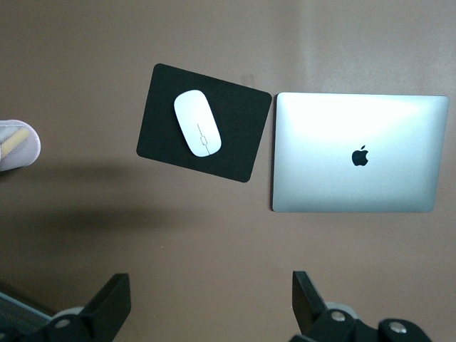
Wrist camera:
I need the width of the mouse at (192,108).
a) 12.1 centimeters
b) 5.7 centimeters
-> b) 5.7 centimeters
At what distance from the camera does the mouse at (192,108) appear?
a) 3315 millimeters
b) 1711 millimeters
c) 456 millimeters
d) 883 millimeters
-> c) 456 millimeters
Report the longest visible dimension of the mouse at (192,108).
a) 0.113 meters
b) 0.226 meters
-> a) 0.113 meters
